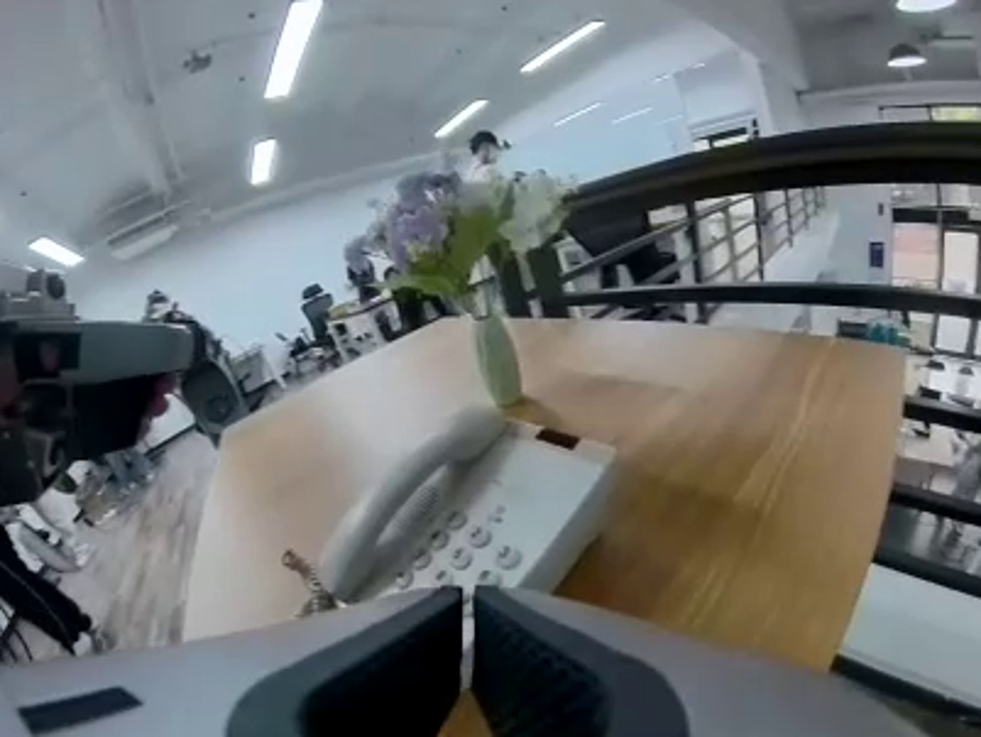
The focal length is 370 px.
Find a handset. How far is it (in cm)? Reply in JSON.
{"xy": [473, 432], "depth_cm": 31.0}
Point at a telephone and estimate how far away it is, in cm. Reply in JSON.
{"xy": [495, 500], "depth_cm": 25.9}
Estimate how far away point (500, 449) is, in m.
0.298
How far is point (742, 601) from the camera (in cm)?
17.7
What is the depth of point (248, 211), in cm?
468.9
